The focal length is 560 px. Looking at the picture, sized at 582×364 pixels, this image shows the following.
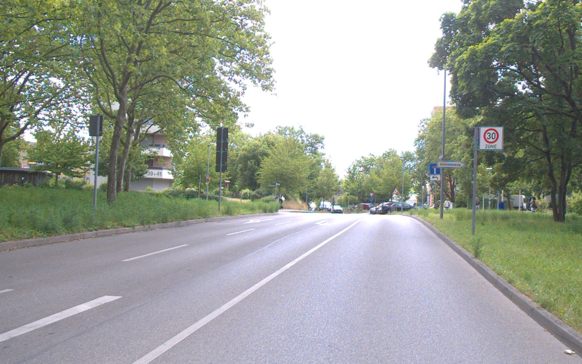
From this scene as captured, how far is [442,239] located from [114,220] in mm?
9783

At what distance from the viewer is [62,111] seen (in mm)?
43449

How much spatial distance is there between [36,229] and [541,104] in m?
20.8

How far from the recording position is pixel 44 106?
38.7m

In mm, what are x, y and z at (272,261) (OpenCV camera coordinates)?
(-366, 1460, 10721)

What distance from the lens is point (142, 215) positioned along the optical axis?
18.4m

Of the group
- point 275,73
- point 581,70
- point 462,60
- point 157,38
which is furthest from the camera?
point 275,73

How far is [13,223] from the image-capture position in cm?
1345

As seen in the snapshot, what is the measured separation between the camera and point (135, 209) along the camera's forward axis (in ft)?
62.9

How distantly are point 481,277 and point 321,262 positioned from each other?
298 cm

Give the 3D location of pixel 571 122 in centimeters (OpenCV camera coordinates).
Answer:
(1217, -246, 2372)

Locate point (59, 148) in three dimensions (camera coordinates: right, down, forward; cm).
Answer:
(-2219, -304, 5421)

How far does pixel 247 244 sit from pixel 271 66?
39.4 ft

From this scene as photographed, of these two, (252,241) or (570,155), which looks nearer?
(252,241)

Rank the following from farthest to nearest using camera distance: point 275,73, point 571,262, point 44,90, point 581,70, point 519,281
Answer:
point 44,90 → point 275,73 → point 581,70 → point 571,262 → point 519,281

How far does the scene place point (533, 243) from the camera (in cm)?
1233

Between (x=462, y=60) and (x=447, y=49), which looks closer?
(x=462, y=60)

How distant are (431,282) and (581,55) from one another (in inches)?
417

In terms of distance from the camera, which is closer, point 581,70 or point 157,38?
point 157,38

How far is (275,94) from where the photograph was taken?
24.6 m

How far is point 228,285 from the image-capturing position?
8278mm

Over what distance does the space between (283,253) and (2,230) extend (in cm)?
621

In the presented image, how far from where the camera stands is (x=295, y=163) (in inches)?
2611
